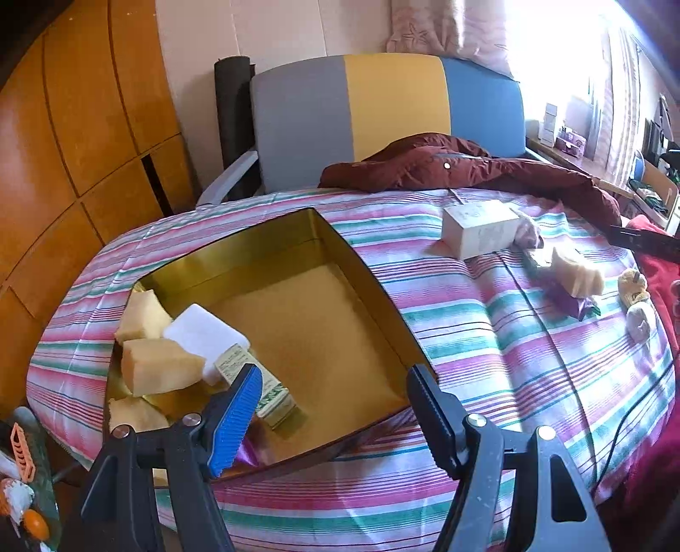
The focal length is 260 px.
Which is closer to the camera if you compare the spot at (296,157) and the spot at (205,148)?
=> spot at (296,157)
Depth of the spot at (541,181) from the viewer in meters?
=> 0.395
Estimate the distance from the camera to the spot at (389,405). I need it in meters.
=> 0.196
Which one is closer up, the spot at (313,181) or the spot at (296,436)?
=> spot at (296,436)
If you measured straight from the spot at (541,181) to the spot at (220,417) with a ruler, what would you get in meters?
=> 0.655
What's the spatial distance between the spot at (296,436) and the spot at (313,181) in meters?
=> 0.959
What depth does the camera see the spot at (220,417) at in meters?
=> 0.073
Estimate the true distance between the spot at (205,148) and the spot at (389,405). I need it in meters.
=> 1.478
